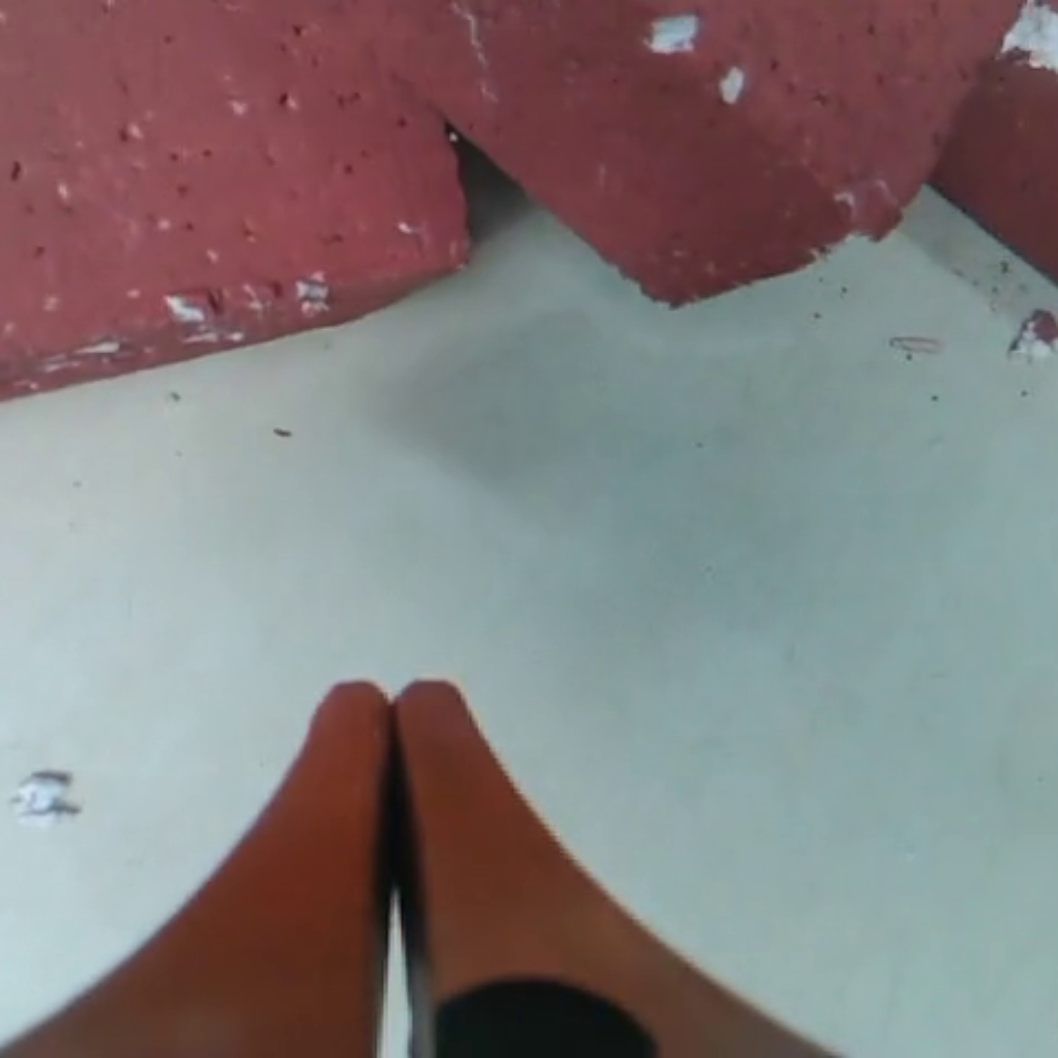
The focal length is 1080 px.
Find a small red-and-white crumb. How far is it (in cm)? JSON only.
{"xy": [1041, 336], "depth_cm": 25.0}
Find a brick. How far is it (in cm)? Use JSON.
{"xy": [91, 241], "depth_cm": 16.0}
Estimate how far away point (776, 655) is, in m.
0.22
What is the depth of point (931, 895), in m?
0.22
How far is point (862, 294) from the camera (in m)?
0.24
